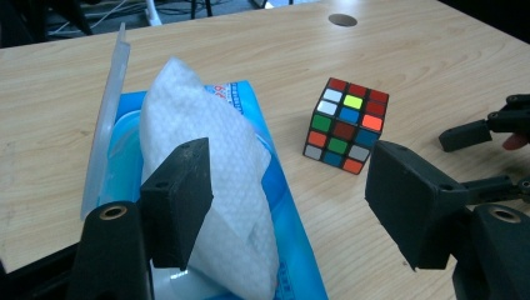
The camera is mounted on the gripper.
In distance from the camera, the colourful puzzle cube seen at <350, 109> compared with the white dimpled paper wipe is farther.
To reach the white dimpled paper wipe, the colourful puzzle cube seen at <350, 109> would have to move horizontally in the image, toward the left.
